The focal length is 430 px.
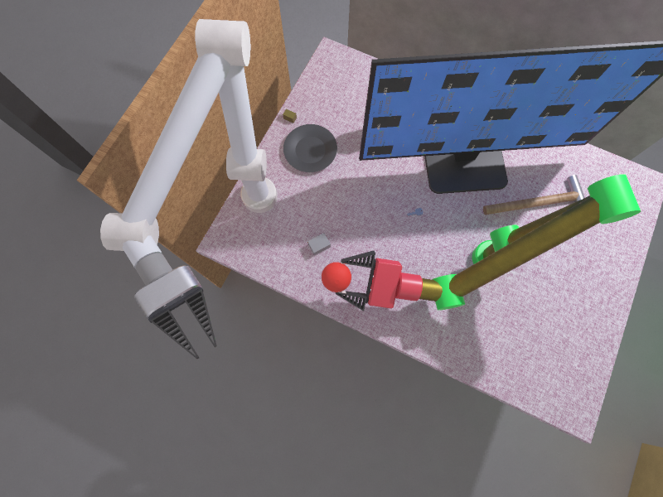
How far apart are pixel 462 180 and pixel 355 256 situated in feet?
1.39

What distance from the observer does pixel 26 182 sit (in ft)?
7.00

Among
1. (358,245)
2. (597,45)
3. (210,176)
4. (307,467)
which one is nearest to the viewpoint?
(597,45)

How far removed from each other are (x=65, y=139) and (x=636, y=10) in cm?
201.1

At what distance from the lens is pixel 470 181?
1200 millimetres

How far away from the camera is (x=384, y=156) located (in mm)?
1131

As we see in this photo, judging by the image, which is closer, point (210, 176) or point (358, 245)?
point (358, 245)

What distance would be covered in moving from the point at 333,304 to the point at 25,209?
71.42 inches

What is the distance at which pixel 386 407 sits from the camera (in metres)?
1.85

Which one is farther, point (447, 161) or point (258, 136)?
point (258, 136)

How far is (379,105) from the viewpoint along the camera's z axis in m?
0.91

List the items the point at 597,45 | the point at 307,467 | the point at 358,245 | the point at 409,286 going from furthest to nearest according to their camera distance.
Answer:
the point at 307,467, the point at 358,245, the point at 409,286, the point at 597,45

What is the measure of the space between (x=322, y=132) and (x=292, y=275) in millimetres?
423

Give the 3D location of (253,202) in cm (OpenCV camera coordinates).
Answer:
(-20.9, -12.3, 115.5)

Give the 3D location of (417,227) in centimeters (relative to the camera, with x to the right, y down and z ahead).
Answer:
(23.3, -5.7, 117.3)

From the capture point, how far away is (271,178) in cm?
121.3

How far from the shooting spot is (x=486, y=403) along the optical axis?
185.1 cm

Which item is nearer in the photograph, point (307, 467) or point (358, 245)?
point (358, 245)

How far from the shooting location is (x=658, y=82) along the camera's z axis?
4.005 ft

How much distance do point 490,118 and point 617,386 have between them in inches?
60.13

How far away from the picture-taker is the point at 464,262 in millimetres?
1146

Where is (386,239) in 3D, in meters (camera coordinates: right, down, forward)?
(0.148, -0.023, 1.163)

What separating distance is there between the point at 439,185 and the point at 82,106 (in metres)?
2.00
